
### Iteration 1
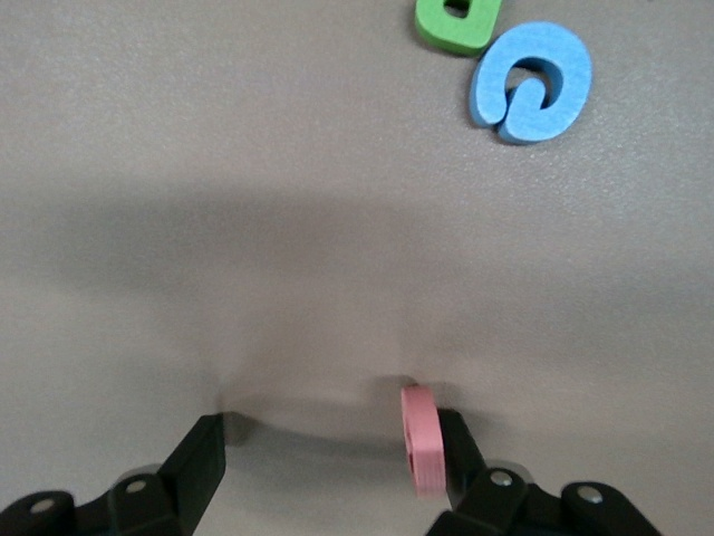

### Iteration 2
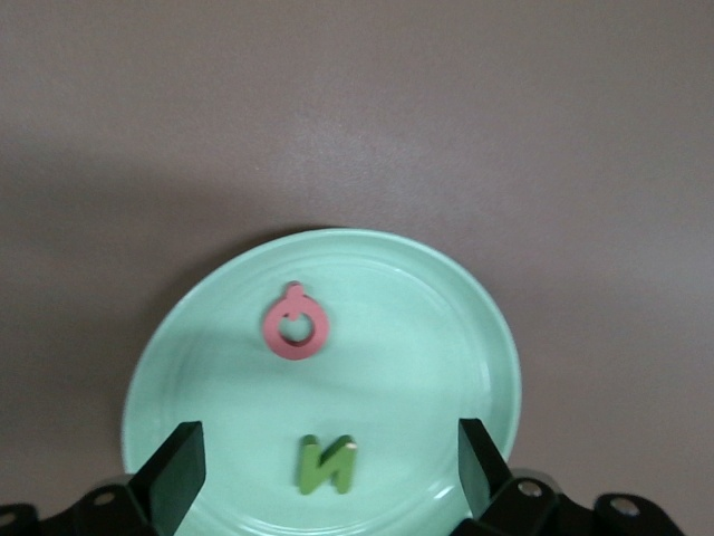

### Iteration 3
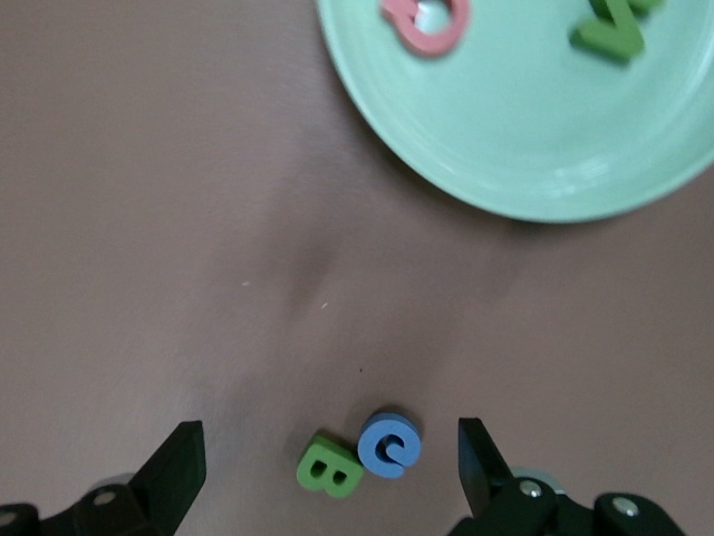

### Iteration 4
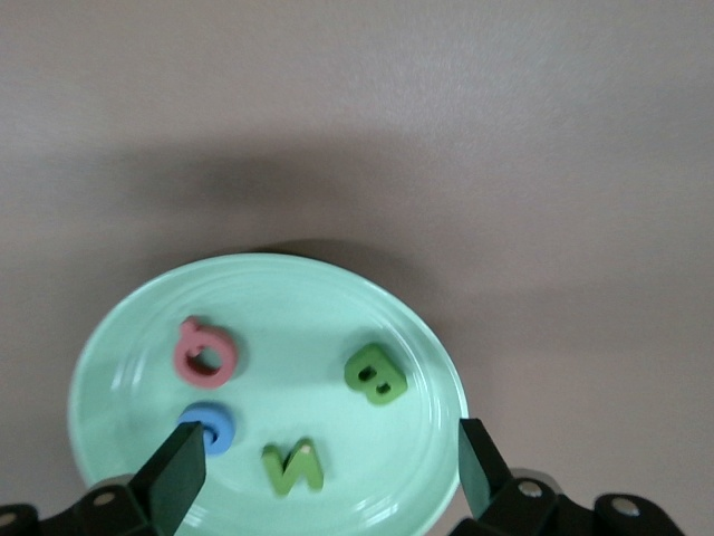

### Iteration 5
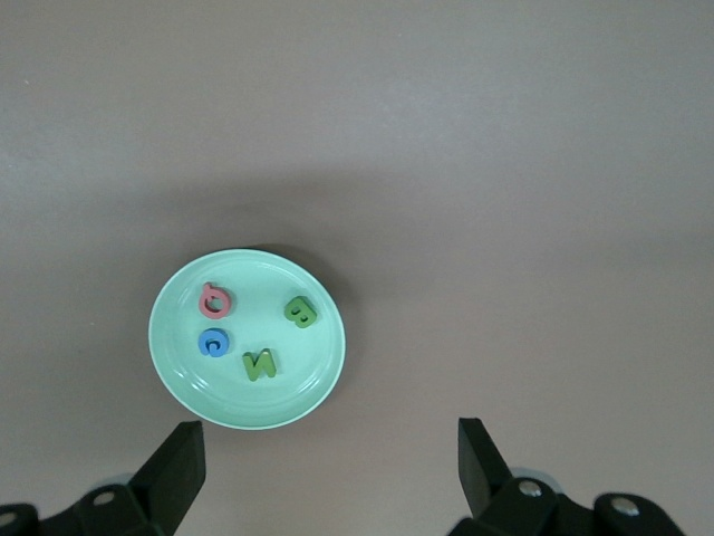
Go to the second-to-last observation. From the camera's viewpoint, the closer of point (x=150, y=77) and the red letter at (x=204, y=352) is point (x=150, y=77).
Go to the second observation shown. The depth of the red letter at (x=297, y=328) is 22 centimeters.
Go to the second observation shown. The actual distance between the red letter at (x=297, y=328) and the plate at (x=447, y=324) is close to 8 centimeters.
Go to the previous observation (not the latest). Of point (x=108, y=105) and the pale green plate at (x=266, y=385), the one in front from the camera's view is point (x=108, y=105).
